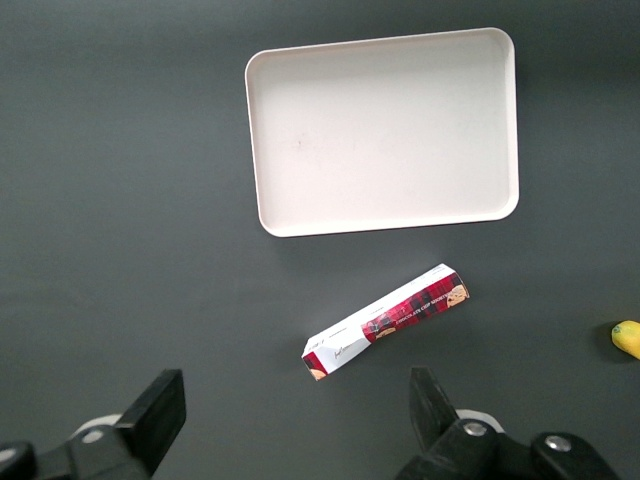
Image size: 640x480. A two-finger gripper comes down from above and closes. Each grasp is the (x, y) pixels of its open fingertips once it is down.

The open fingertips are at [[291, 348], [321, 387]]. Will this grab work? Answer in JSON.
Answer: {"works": false, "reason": "slips"}

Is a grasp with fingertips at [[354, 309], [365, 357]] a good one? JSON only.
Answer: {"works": true}

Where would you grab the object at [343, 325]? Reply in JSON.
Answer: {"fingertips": [[364, 299], [396, 340]]}

